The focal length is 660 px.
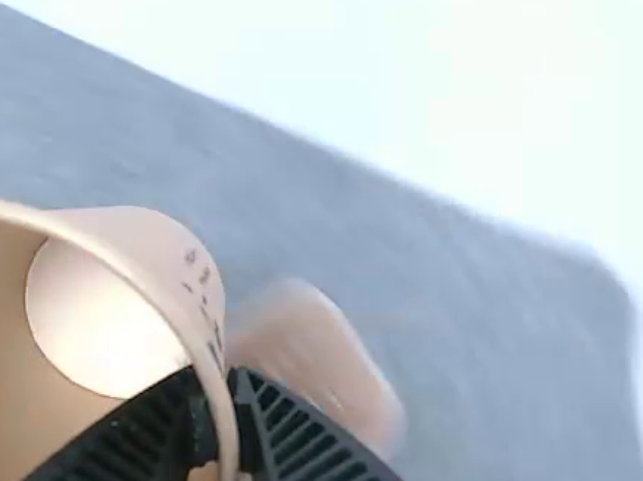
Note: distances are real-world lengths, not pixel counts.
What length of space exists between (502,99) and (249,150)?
190 millimetres

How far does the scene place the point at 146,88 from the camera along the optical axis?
1.592 ft

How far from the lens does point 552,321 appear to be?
573 millimetres

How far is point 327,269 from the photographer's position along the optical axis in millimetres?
487

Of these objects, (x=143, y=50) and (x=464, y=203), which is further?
(x=464, y=203)

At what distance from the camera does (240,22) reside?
1.606ft

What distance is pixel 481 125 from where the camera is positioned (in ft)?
1.728

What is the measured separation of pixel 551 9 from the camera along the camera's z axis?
1.428ft

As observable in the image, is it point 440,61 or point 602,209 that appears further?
point 602,209

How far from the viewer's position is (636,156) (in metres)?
0.530

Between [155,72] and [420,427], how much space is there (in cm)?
32.3

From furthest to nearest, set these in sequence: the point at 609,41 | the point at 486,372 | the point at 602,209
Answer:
the point at 602,209
the point at 486,372
the point at 609,41

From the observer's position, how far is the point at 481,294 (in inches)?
21.64

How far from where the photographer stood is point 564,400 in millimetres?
538

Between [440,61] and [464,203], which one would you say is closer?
[440,61]

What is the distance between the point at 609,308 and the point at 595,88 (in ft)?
0.735

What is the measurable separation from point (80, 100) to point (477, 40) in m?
0.274

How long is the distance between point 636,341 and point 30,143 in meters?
0.528

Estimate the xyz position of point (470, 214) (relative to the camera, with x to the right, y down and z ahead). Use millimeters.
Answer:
(128, -23, 587)

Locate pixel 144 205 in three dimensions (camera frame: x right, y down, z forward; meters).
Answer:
(-0.118, -0.024, 0.439)

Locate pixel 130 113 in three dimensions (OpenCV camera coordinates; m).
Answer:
(-0.136, -0.090, 0.467)

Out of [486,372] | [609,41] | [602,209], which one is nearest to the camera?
[609,41]

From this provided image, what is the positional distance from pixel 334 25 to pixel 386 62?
4.6 centimetres
